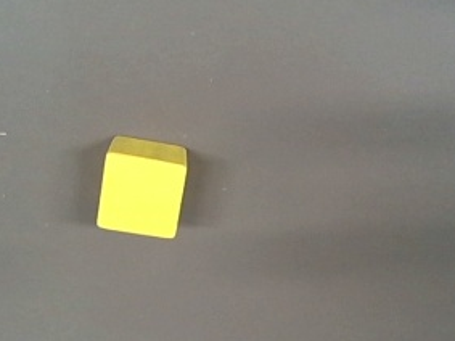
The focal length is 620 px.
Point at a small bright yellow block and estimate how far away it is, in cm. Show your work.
Pixel: (145, 172)
Endpoints: (103, 181), (183, 193)
Apparent size = sqrt((183 - 103)**2 + (193 - 181)**2) = 81 px
Actual size ~ 4.8 cm
Depth = focal length * actual size / apparent size = 620 * 4.8 / 81 = 36.7 cm
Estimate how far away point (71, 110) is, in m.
0.409
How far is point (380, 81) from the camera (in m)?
0.416
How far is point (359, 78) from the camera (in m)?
0.415
